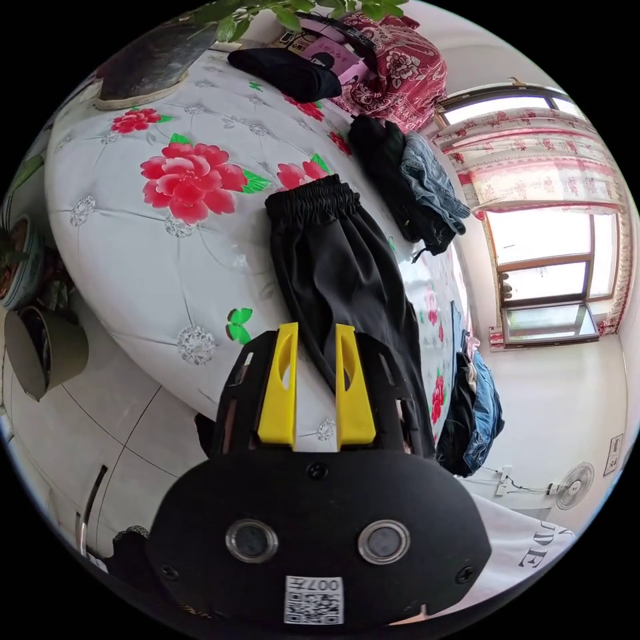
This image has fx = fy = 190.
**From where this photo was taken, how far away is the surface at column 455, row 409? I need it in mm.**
823 millimeters

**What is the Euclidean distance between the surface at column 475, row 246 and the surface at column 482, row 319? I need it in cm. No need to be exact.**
113 centimeters

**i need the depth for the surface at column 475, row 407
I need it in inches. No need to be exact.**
32 inches

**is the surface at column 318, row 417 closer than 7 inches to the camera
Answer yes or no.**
no

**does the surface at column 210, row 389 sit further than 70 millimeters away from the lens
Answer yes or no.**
yes

